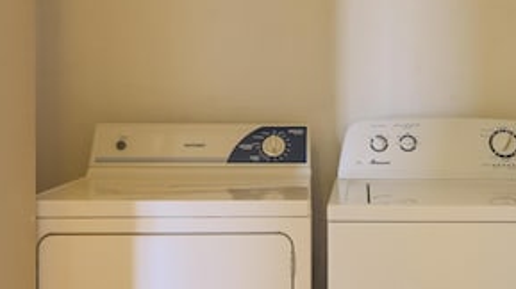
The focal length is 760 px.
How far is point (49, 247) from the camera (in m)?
1.84
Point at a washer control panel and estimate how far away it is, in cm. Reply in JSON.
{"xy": [443, 148], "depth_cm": 226.5}
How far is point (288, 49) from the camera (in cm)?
243.7
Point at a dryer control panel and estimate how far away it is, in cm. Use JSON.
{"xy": [199, 145], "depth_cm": 229.2}
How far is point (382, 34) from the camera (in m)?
2.44
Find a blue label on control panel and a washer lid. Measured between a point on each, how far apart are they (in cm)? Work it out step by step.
Blue label on control panel: at (272, 145), depth ≈ 229.8 cm
Washer lid: at (440, 200), depth ≈ 189.3 cm
Offset in the image plane ≈ 46.8 cm
Depth offset = 229.8 − 189.3 = 40.5 cm
Straight-line distance = √(offset in the image plane² + depth offset²) = √(46.8² + 40.5²) = 61.9 cm
